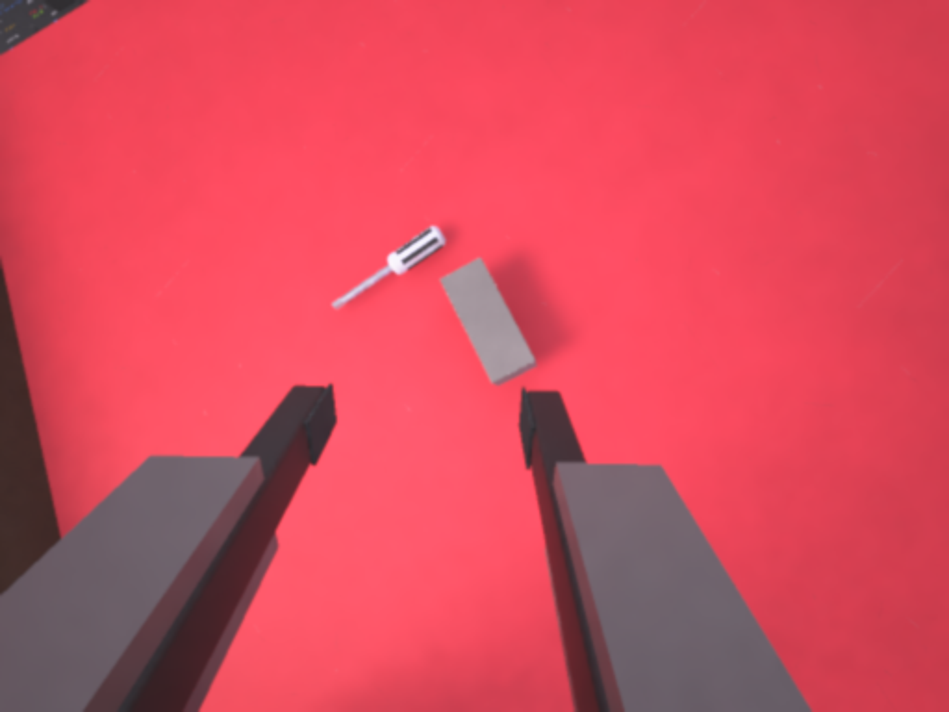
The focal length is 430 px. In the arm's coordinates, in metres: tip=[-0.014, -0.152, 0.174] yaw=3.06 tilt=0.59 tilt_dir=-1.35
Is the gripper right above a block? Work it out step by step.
Block: pixel (488, 323)
Where the gripper would land: (511, 409)
Gap right in the image: about -0.014 m
Gap up in the image: about 0.065 m
Image right, in the arm's axes = (cos(yaw), sin(yaw)) = (cos(3.06), sin(3.06)) = (-0.997, 0.082)
Image up, in the arm's axes = (-sin(yaw), cos(yaw)) = (-0.082, -0.997)
Move = gap right * image right + gap up * image up = -0.014 * (-0.997, 0.082) + 0.065 * (-0.082, -0.997) = (0.009, -0.066) m
New position = tip + move = (-0.014, -0.152) + (0.009, -0.066) = (-0.005, -0.218) m
Distance to move = sqrt(0.009^2 + (-0.066)^2) = 0.067 m
Lined up (within 0.02 m)? 0.067 >= 0.02, so no
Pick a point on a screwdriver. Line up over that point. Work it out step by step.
Screwdriver: pixel (399, 262)
Where the gripper would land: (511, 409)
Gap right in the image: about -0.096 m
Gap up in the image: about 0.125 m
Image right, in the arm's axes = (cos(yaw), sin(yaw)) = (cos(3.06), sin(3.06)) = (-0.997, 0.082)
Image up, in the arm's axes = (-sin(yaw), cos(yaw)) = (-0.082, -0.997)
Move = gap right * image right + gap up * image up = -0.096 * (-0.997, 0.082) + 0.125 * (-0.082, -0.997) = (0.085, -0.132) m
New position = tip + move = (-0.014, -0.152) + (0.085, -0.132) = (0.071, -0.284) m
Distance to move = sqrt(0.085^2 + (-0.132)^2) = 0.157 m
Lined up before moving (within 0.02 m)? 0.157 >= 0.02, so no
